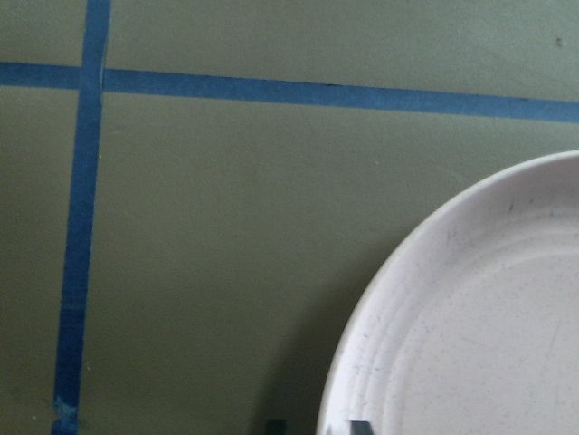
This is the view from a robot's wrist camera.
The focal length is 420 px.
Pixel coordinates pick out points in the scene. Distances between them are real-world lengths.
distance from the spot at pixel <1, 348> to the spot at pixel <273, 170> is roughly 13 cm
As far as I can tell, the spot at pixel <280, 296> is 18 cm from the camera.
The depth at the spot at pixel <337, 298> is 18 cm.
